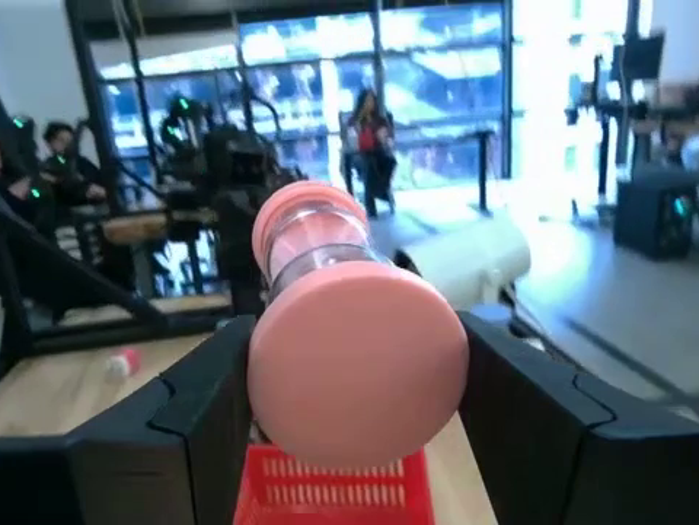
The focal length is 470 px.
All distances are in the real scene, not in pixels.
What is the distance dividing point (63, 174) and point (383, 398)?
203.2cm

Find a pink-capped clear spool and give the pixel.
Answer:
(341, 328)

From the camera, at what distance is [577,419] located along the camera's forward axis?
63 mm

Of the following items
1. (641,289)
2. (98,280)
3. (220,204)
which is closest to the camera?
(220,204)

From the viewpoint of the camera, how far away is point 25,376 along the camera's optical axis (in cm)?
65.1

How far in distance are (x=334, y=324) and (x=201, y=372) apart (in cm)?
2.5

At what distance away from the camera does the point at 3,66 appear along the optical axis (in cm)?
303.4

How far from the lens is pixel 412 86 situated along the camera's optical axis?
4078mm

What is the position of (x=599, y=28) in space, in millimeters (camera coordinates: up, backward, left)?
(1943, -4046, -2068)

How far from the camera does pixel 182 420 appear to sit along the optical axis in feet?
0.202

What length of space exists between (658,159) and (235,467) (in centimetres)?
391.8

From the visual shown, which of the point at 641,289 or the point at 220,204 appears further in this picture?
the point at 641,289

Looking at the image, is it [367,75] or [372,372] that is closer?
[372,372]

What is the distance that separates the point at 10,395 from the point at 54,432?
0.452 feet

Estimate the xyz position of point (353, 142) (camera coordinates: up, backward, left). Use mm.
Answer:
(999, -3951, -24)

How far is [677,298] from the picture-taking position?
8.459ft

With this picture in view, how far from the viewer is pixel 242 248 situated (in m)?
0.695

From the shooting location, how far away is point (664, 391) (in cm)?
183.3
